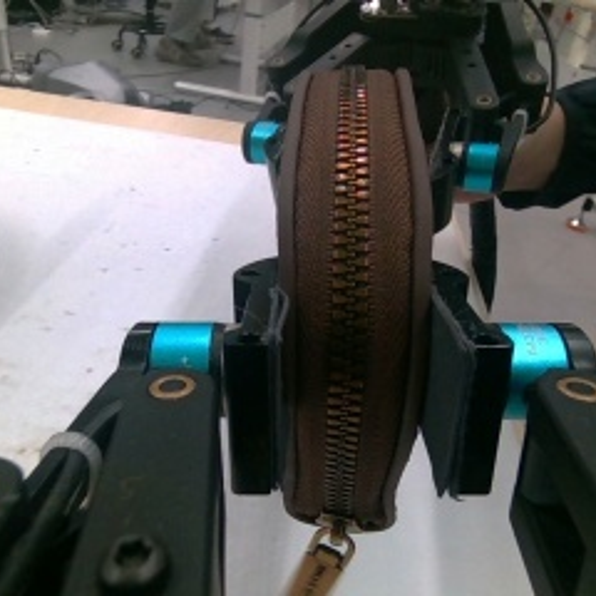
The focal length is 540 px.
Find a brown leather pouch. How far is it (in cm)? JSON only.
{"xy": [353, 209], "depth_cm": 8.7}
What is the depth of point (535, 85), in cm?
18.9
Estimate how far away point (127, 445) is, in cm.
6.2
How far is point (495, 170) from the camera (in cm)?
18.0
